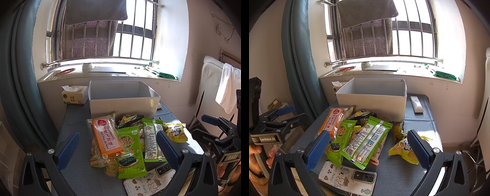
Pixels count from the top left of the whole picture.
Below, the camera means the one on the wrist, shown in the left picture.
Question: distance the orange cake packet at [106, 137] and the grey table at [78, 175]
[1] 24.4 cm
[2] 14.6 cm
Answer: 2

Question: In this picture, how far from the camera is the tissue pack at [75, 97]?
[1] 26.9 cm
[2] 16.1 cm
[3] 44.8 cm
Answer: 3

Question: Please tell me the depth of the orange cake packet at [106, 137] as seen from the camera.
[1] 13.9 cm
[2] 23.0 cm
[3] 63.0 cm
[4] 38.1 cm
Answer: 2

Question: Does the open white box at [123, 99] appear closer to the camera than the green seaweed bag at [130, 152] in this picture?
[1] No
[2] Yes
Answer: 1

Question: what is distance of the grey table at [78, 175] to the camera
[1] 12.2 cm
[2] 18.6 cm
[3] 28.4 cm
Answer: 2

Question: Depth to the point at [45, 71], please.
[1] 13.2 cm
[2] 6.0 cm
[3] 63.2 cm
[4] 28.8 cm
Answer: 3

